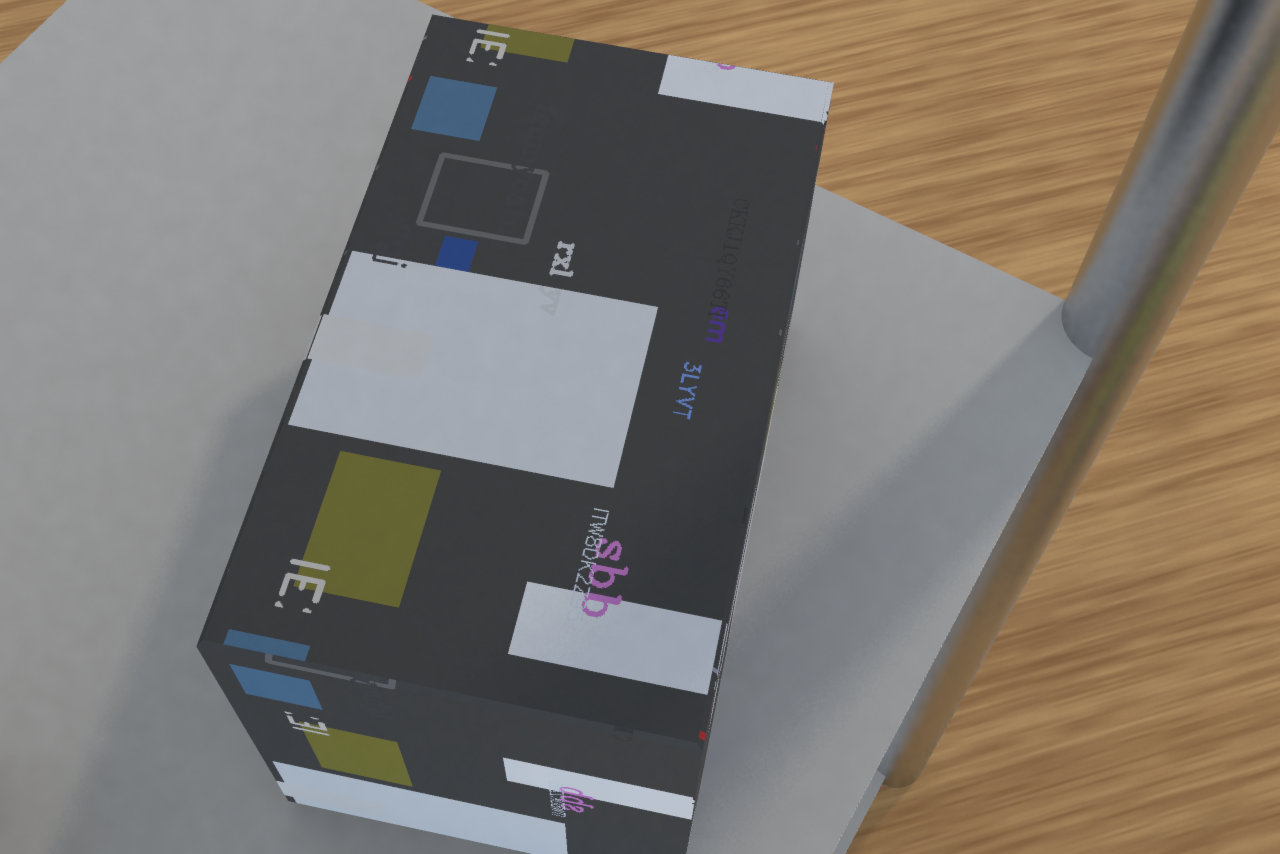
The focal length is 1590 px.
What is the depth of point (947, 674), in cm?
47.3
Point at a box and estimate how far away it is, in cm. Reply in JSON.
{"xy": [527, 447], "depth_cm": 22.8}
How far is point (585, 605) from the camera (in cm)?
21.6
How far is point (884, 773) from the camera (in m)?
0.561
